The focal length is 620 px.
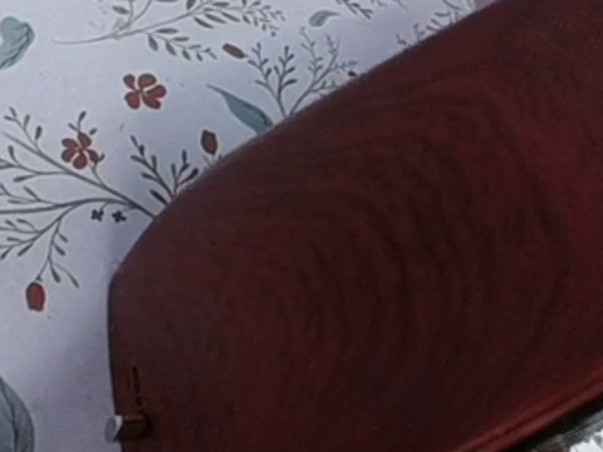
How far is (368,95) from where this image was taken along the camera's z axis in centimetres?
9.6

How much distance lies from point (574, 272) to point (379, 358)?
0.03 metres

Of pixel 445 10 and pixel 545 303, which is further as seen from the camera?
pixel 445 10

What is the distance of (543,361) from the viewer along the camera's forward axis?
0.07 metres

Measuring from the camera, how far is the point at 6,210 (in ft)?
0.54

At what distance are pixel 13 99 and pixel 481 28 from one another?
0.15 m

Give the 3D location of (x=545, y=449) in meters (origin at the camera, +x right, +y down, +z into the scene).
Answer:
(0.032, 0.030, 0.074)

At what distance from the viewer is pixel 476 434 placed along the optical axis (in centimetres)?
7.2

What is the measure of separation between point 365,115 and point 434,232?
0.079ft

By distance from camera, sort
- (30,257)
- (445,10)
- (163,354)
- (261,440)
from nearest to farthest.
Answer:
(261,440) < (163,354) < (30,257) < (445,10)

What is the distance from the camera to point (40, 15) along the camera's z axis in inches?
7.88

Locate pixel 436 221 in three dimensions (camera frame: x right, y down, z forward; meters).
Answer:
(0.018, -0.001, 0.082)

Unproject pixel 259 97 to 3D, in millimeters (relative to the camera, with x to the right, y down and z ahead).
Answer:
(-16, -49, 234)

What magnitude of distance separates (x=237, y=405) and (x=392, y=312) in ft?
0.14

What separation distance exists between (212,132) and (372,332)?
142 millimetres

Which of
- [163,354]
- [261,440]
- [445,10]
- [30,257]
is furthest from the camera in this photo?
[445,10]

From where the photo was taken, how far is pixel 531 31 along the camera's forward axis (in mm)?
72

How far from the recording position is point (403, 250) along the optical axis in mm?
86

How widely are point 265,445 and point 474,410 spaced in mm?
44

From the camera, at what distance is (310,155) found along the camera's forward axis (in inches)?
4.11

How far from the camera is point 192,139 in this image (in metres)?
0.21

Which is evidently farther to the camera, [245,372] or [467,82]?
[245,372]

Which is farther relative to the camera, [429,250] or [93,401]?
[93,401]
